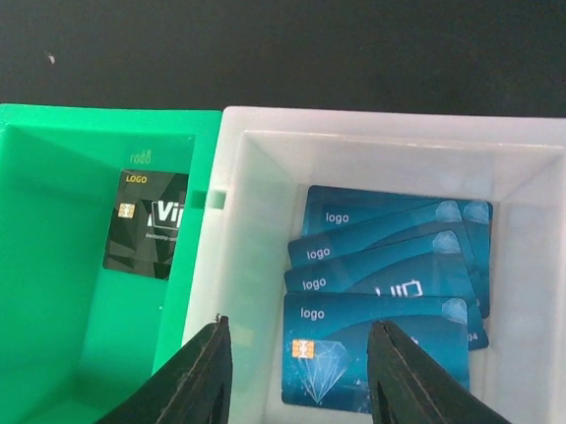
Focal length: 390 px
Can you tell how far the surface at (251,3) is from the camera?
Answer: 24.7 cm
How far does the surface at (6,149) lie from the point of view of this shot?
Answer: 17.9 cm
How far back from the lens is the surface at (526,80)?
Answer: 18.9 cm
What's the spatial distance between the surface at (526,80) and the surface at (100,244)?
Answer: 25.5 cm
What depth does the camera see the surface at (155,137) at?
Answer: 15.9 cm
